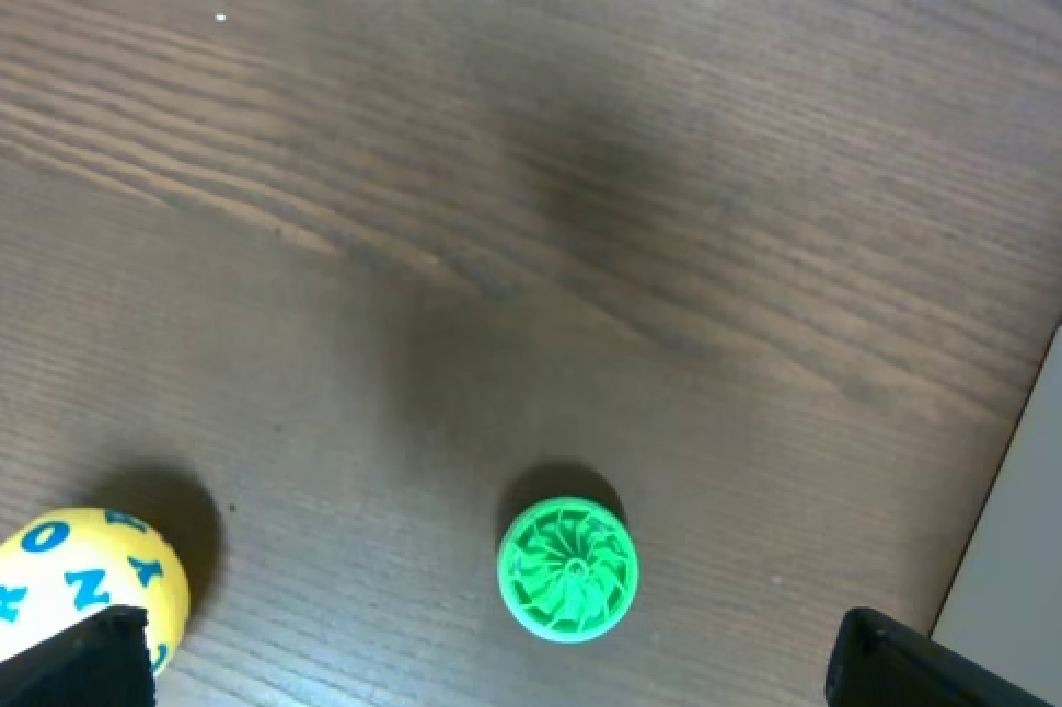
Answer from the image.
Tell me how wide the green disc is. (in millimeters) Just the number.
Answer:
51
